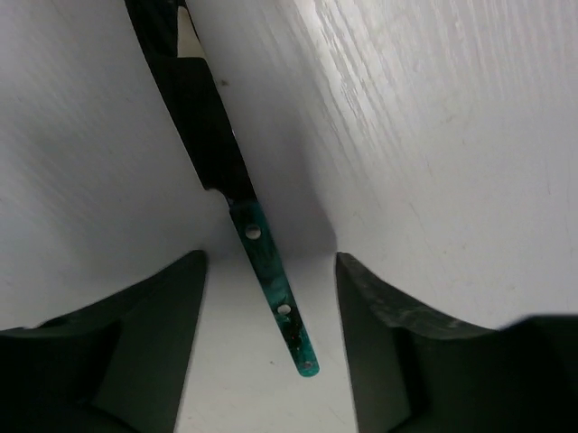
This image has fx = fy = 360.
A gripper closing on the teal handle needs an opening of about 0.5 in.
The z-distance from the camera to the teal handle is 6.3 in.
